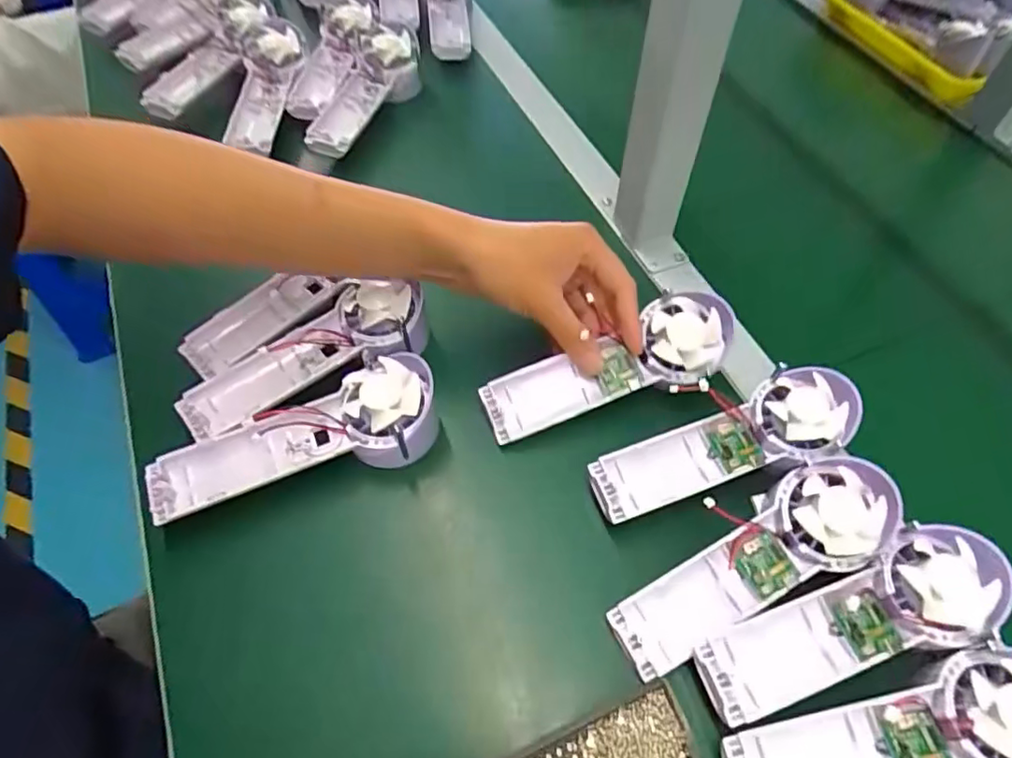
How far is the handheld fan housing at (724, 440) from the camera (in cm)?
38.5
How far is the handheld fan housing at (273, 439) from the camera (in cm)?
38.0
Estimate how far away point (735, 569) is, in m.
0.333
